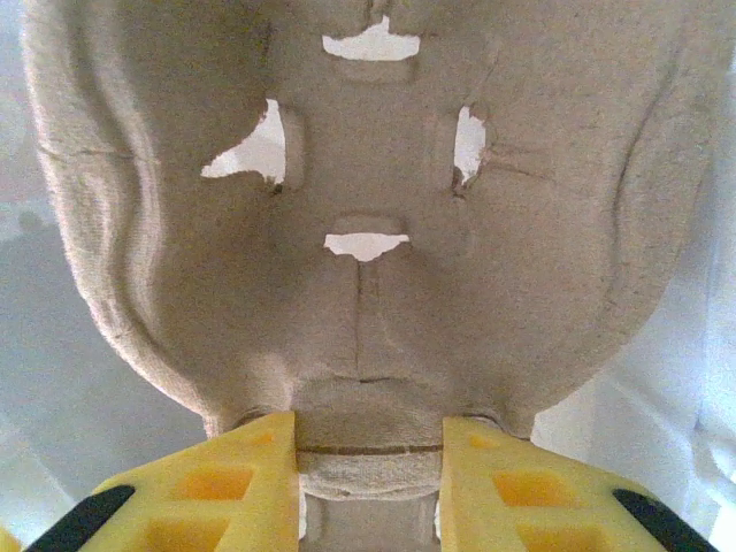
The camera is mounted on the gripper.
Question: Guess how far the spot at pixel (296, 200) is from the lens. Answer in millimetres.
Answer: approximately 113 mm

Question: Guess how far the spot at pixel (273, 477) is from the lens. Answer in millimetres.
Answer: approximately 67 mm

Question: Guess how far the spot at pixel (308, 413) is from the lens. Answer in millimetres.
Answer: approximately 90 mm

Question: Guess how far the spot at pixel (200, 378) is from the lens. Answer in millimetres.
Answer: approximately 94 mm

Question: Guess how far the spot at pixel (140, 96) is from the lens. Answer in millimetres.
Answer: approximately 74 mm

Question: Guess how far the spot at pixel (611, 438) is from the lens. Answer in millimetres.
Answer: approximately 331 mm

